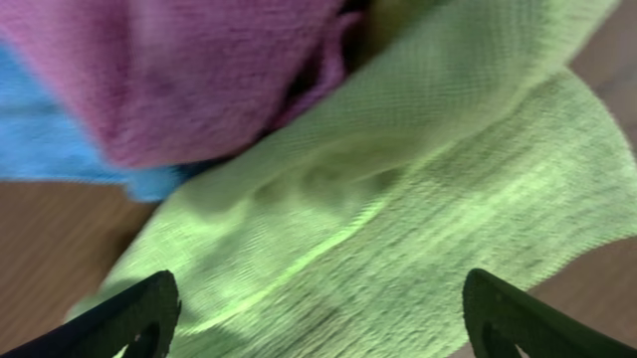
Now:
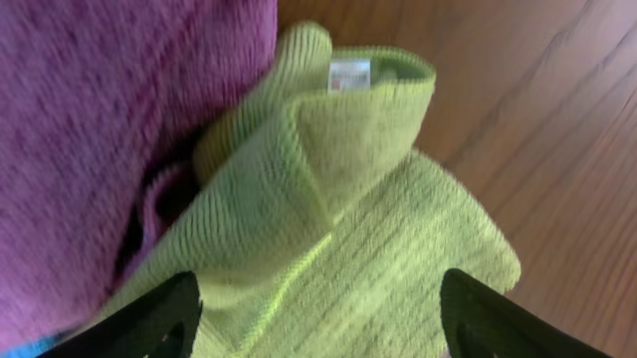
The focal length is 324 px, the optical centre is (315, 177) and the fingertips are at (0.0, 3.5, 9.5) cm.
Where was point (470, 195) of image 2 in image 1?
[617, 126]
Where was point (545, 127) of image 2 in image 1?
out of view
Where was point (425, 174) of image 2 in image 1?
[576, 94]
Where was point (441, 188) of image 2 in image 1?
[589, 112]
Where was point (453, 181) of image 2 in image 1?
[603, 108]
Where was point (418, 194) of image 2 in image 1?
[562, 113]
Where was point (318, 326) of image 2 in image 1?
[419, 227]
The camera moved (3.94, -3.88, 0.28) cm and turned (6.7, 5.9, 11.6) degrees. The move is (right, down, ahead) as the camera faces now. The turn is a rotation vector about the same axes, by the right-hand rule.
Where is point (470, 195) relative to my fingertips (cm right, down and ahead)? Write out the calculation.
Match in image 1: (617, 126)
Lens distortion: small
With the camera's turn undone = (617, 126) rotated by (-6.7, -5.9, -11.6) degrees = (544, 116)
Disparity in y = 116 - 195 = -79 px
Pixels from centre = 116 - 177 = -61 px
Depth = (focal length * move down - pixels from centre * move ahead) / disparity = (324 * (-3.88) - (-61) * 0.28) / (-79) = (-1257.12 - (-17.08)) / (-79) = -1240.04 / (-79) = 15.7 cm
Right of the camera = (x - centre x) * depth / focal length = (470 - 315) * 15.7 / 324 = 7.5 cm
Down from the camera = (y - centre y) * depth / focal length = (195 - 177) * 15.7 / 324 = 0.9 cm
From the fingertips = (right, down, depth) - fingertips = (7.5, 0.9, 15.7) - (0.0, 3.5, 9.5) = (7.5, -2.6, 6.2) cm
Between the fingers? no
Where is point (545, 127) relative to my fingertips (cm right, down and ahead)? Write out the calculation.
Match in image 1: out of view, so can't triangulate
Depth: about 17.1 cm
Right of the camera: about 12.3 cm
Down from the camera: about -2.7 cm
From the fingertips = (right, down, depth) - fingertips = (12.3, -2.7, 17.1) - (0.0, 3.5, 9.5) = (12.3, -6.2, 7.6) cm
Between the fingers? no
